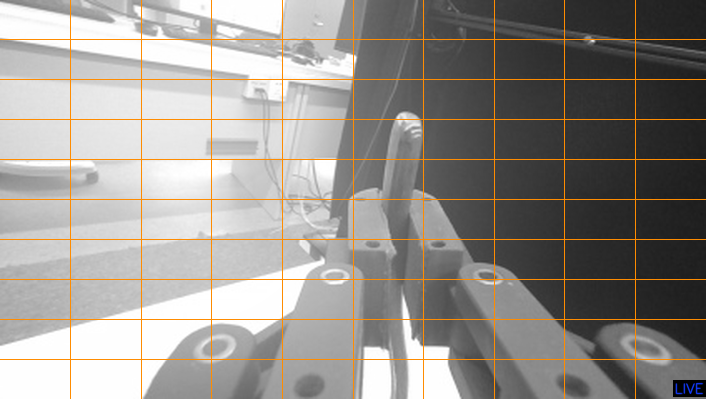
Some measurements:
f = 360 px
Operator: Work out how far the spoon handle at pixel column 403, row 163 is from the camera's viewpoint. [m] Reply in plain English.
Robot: It's roughly 0.09 metres from the lens.
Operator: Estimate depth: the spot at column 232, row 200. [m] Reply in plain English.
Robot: About 1.82 metres from the camera.
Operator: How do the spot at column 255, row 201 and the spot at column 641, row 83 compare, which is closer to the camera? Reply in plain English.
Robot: That's the spot at column 641, row 83.
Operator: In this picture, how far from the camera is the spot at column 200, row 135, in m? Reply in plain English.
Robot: The depth is 1.36 metres.
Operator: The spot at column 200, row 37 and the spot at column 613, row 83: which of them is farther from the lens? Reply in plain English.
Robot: The spot at column 200, row 37 is farther.
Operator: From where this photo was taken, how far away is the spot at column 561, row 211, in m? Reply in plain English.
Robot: 1.13 metres or so.
